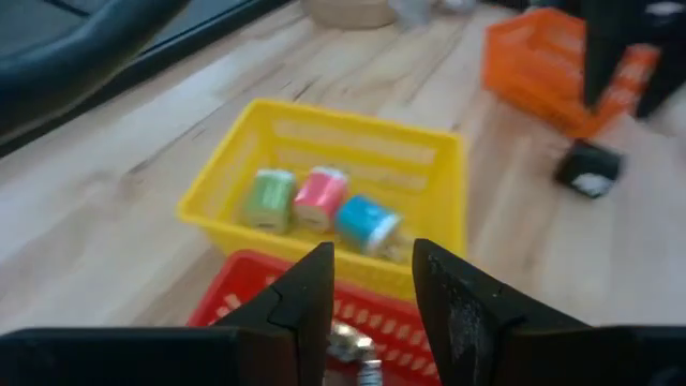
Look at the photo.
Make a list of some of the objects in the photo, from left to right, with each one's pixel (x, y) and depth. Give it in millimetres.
- green thread spool: [267, 208]; 222 mm
- pink thread spool: [324, 190]; 233 mm
- small metal part: [346, 343]; 160 mm
- blue thread spool: [361, 222]; 220 mm
- red plastic basket: [396, 328]; 163 mm
- yellow plastic basket: [418, 174]; 258 mm
- orange plastic basket: [533, 60]; 316 mm
- small black box: [588, 169]; 269 mm

